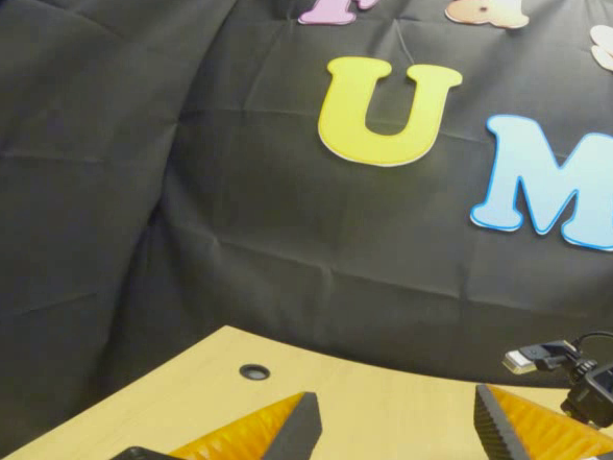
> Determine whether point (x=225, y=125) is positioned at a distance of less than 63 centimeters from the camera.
no
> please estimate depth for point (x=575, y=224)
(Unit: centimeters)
60.8 centimeters
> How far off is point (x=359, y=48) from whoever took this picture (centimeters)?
84.5 centimeters
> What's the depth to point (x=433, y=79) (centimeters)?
75.9 centimeters
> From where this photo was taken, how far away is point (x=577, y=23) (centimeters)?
61.3 centimeters
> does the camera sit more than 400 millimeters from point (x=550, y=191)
yes
